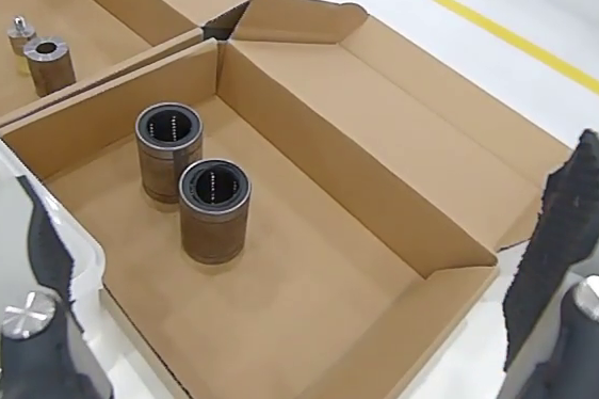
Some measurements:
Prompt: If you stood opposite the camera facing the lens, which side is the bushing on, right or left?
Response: right

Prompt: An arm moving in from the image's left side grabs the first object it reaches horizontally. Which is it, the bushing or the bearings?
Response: the bushing

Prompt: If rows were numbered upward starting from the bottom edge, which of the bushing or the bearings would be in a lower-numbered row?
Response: the bearings

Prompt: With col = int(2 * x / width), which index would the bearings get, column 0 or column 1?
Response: column 0

